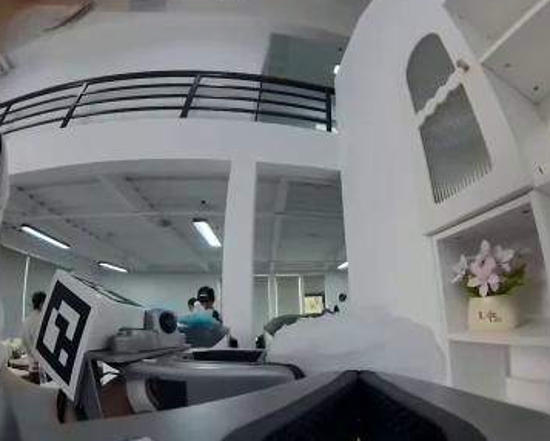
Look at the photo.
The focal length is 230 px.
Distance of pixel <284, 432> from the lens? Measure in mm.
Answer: About 53 millimetres.
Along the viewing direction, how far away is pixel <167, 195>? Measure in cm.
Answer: 329.1 centimetres or so.
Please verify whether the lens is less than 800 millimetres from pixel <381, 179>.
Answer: no
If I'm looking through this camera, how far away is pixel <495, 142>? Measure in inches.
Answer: I'd say 11.6 inches.
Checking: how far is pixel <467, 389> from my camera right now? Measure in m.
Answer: Close to 0.334 metres.
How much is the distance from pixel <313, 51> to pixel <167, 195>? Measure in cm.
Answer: About 300.0 centimetres apart.
